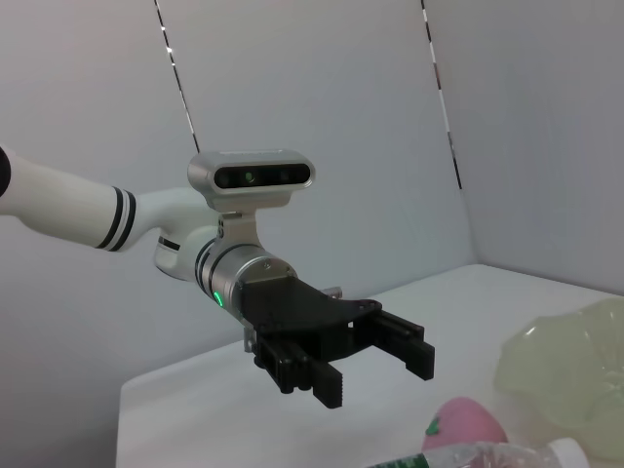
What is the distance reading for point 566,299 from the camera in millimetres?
737

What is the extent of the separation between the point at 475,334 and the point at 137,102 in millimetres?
545

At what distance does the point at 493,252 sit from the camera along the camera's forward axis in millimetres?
933

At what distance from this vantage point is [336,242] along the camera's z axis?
3.058 feet

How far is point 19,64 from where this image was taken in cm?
78.1

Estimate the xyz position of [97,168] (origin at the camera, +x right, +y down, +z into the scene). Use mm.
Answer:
(-306, -93, 823)

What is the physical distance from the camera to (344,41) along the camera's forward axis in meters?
0.893

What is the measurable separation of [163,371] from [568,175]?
600 mm

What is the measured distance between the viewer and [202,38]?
0.839 meters

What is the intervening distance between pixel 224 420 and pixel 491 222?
0.511 meters

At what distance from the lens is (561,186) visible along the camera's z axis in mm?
741

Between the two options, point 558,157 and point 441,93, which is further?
point 441,93

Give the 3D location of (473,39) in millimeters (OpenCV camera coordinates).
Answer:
(213, -270, 820)

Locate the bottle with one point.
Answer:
[478,458]

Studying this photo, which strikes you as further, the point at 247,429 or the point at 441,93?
the point at 441,93

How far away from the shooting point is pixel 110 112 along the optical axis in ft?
2.684

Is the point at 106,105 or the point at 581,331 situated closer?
the point at 581,331

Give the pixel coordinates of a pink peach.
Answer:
[466,425]

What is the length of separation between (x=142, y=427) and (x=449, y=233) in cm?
56.1
